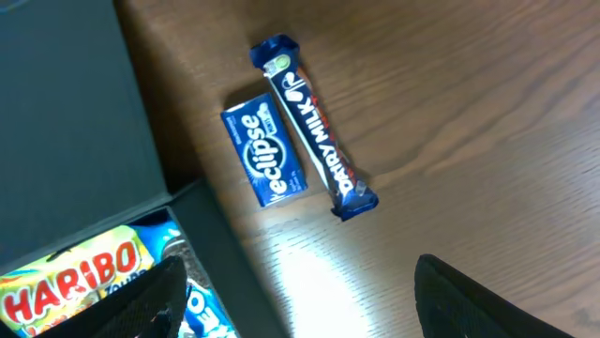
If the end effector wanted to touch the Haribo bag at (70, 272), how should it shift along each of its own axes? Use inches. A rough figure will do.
7in left; 4in down; 4in forward
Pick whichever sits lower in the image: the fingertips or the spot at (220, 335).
The spot at (220, 335)
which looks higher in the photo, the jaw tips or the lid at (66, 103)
The lid at (66, 103)
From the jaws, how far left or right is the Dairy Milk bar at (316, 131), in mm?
13mm right
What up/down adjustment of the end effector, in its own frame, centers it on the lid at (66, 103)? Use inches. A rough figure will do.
1in up
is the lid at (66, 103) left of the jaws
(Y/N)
Y
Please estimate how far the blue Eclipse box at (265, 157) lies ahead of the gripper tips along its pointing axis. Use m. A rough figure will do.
0.13m
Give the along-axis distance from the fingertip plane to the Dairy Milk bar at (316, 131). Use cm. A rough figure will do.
13cm
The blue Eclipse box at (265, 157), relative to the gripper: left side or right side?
Left
